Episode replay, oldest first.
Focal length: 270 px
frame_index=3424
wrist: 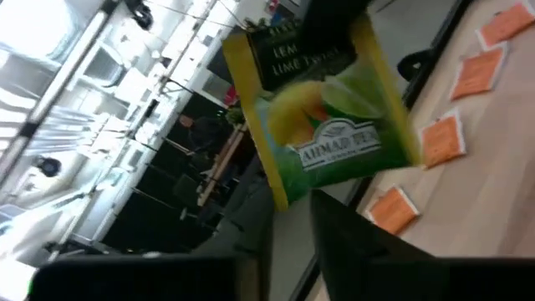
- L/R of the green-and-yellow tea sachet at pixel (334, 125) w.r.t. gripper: right
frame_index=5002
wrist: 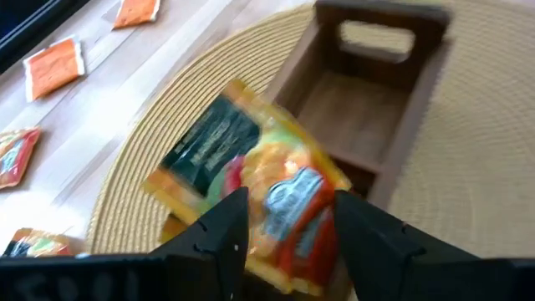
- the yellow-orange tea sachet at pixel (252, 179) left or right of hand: left
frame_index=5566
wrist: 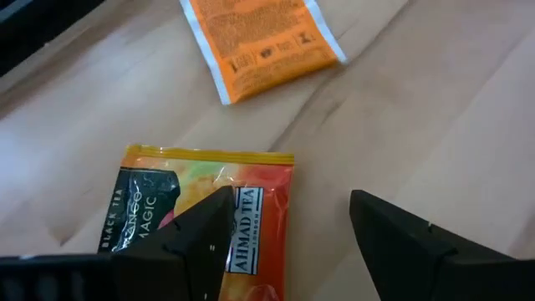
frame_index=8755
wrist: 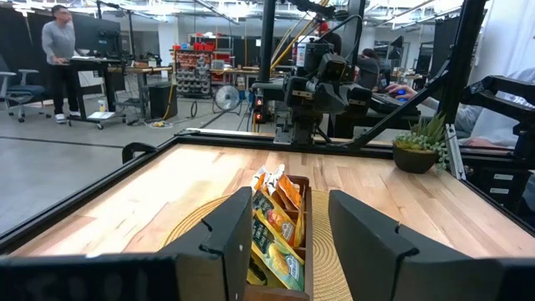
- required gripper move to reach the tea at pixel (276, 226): left 0.00 m, down 0.14 m, forward 0.18 m
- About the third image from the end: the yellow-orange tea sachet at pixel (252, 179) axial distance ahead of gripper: 0.01 m
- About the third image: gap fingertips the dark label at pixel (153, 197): 0.06 m
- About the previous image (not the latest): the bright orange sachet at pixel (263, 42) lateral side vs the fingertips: left
